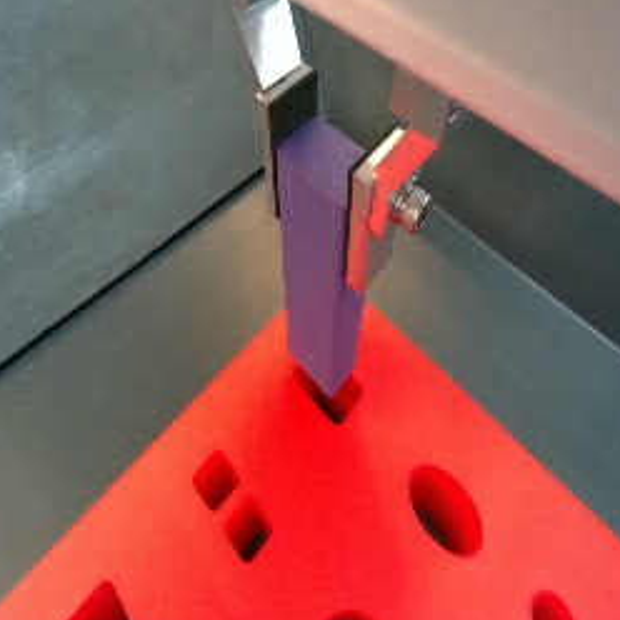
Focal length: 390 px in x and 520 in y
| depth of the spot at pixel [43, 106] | 28.7cm |
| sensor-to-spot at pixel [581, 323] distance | 29.7cm |
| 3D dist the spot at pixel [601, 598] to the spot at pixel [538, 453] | 8.7cm |
